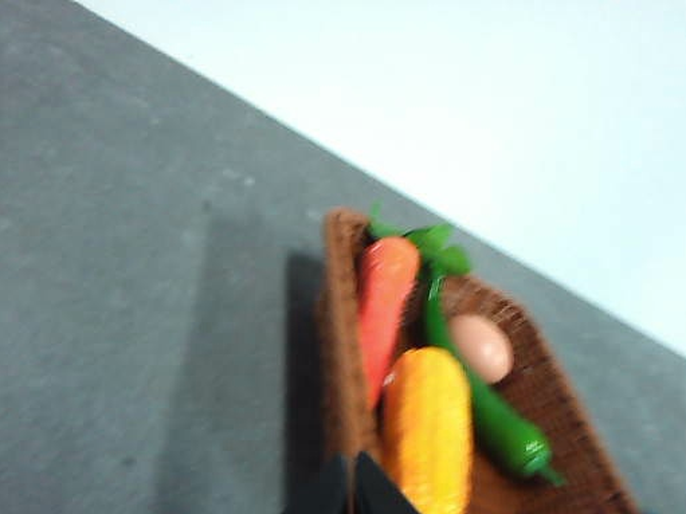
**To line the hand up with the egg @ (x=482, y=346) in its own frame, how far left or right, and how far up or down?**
Right: 96mm / down: 103mm.

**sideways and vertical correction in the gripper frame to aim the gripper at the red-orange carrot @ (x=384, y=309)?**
Right: 20mm / down: 57mm.

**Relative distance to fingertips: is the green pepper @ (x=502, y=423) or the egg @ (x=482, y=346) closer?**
The green pepper.

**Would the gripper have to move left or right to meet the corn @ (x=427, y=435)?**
Right.

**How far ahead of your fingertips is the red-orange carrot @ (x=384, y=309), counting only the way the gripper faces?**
Approx. 262mm.

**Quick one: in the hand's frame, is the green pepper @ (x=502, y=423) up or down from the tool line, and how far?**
Down: 125mm.

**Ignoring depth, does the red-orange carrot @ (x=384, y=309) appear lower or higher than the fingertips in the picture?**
Higher.

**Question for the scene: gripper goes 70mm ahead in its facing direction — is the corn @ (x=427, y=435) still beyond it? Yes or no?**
Yes.

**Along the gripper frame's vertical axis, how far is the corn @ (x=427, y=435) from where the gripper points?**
Down: 86mm.

